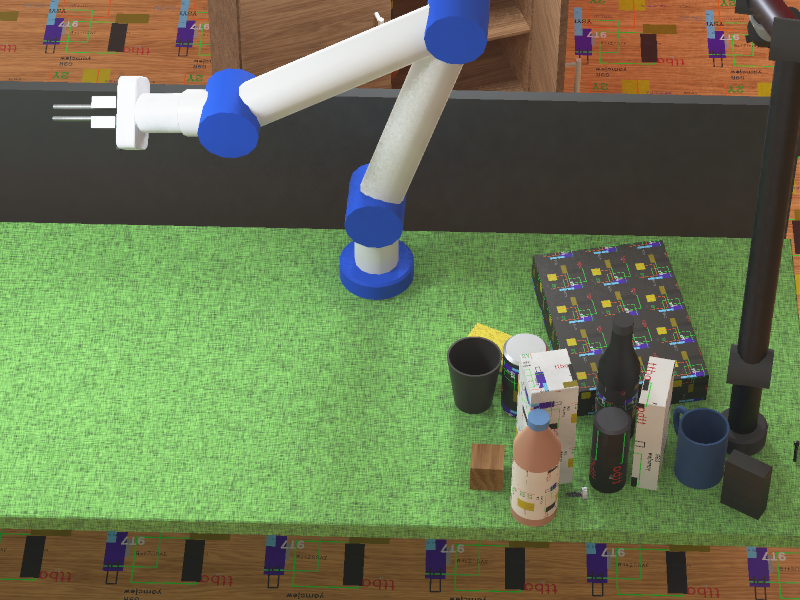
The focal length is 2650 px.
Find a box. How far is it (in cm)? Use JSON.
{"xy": [746, 484], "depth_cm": 372.5}
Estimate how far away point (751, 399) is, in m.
3.774
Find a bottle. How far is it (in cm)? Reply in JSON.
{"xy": [535, 472], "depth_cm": 366.9}
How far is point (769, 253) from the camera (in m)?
3.625
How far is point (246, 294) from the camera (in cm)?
407.4
